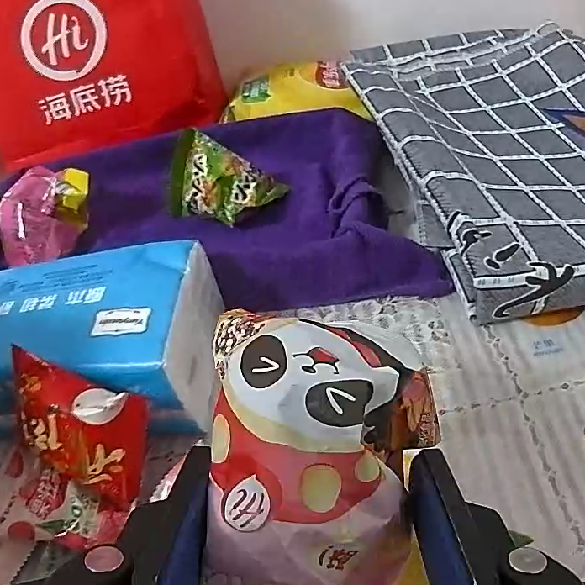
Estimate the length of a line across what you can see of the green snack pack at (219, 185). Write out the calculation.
True size ≈ 4.9 cm
Endpoints: (201, 215), (238, 155)
Size in pixels = √((238 - 201)² + (215 - 155)²) = 70 px
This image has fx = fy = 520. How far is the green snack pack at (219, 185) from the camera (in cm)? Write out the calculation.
Distance from the camera = focal length × true size / size in pixels = 520 × 4.9 / 70 = 36.4 cm
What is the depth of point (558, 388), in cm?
22.2
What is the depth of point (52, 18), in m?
0.342
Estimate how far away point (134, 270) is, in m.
0.235
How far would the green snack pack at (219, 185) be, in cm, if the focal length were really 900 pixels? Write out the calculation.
Distance from the camera = focal length × true size / size in pixels = 900 × 4.9 / 70 = 63.0 cm
